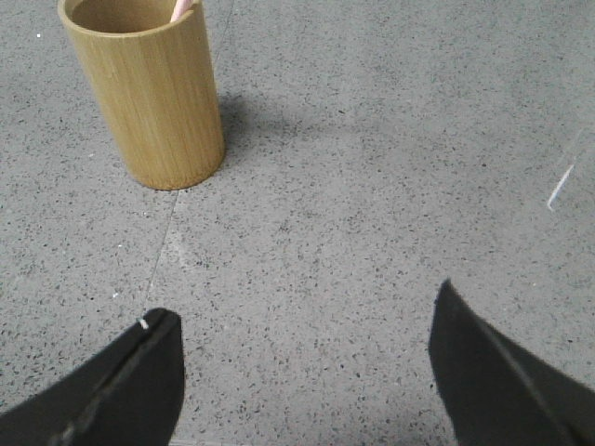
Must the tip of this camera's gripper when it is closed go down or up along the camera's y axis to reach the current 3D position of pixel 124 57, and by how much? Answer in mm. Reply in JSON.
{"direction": "up", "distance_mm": 118}

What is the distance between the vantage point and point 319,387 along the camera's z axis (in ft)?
0.864

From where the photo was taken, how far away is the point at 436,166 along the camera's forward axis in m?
0.365

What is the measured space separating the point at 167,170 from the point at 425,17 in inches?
13.20

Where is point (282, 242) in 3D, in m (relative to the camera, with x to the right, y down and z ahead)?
(-0.009, 0.022, 0.322)

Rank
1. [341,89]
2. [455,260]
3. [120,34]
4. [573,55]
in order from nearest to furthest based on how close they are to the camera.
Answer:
[120,34] < [455,260] < [341,89] < [573,55]

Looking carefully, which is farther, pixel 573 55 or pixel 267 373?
pixel 573 55

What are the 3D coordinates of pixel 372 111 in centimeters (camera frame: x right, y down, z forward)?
(6.9, -9.0, 40.6)

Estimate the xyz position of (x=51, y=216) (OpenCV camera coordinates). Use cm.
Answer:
(-17.8, 0.3, 33.8)

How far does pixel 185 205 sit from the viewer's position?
34.3cm

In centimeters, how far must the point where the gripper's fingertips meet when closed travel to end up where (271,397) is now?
16.2

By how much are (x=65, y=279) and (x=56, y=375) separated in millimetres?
65

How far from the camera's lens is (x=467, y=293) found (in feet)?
0.979

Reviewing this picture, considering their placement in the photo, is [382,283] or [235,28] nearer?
[382,283]

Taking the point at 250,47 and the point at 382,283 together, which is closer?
the point at 382,283

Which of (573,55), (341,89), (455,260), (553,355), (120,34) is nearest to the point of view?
(120,34)

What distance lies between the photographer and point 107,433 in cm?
7.6

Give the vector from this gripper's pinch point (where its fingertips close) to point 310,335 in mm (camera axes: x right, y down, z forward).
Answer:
(6, 44, 165)

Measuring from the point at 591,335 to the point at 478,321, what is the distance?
0.237 meters

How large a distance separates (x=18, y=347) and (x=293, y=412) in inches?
6.72

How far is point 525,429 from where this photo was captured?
0.071 meters

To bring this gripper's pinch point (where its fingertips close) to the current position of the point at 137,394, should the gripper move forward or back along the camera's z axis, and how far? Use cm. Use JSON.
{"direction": "back", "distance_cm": 2.8}

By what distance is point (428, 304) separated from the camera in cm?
29.4

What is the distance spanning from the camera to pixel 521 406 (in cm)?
7.2

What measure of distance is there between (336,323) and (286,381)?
4.6cm

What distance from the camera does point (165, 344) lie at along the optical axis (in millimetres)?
102

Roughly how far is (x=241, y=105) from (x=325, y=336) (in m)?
0.226
